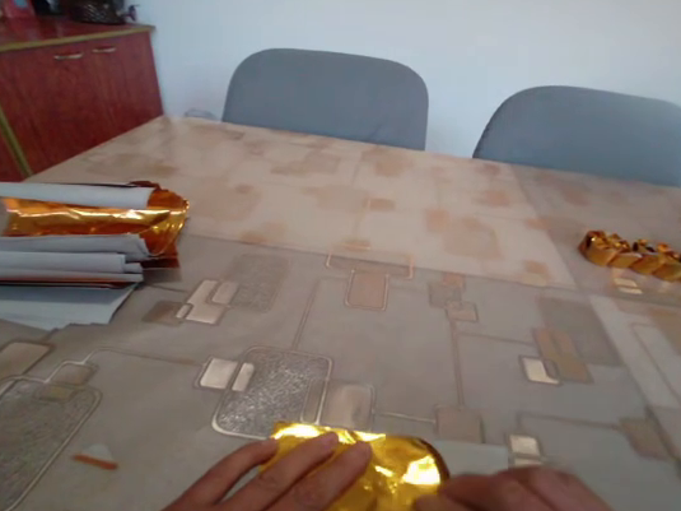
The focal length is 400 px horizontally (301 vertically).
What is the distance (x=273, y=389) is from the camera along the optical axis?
297mm

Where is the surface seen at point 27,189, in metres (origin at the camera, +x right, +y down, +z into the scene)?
(-0.270, -0.077, 0.350)

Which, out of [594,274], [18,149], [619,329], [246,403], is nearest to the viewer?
[246,403]

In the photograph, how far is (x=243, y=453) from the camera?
24.9cm

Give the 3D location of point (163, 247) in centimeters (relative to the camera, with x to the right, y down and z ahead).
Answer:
(-16.1, -1.2, 37.6)

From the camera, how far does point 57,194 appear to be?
353mm

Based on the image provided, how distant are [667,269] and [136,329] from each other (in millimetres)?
548

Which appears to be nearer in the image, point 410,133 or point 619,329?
point 619,329

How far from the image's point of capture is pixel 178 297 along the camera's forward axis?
35.6 cm

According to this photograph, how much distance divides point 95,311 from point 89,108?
1.363m

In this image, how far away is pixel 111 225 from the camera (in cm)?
39.0

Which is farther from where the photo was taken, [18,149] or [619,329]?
[18,149]

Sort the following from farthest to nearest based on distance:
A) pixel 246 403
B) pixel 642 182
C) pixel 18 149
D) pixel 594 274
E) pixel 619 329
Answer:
pixel 18 149
pixel 642 182
pixel 594 274
pixel 619 329
pixel 246 403

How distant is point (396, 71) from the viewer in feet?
2.340

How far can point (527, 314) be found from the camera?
384 mm

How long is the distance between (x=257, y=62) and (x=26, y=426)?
751 millimetres

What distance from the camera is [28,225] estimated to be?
0.380m

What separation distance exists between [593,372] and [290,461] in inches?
9.99

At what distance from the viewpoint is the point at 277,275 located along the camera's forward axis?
0.393 m

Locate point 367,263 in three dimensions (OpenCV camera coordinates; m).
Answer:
(0.029, 0.009, 0.421)

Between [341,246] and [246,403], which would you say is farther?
[341,246]

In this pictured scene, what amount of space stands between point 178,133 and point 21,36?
3.841 feet

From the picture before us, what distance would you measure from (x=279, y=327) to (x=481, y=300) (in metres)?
0.194
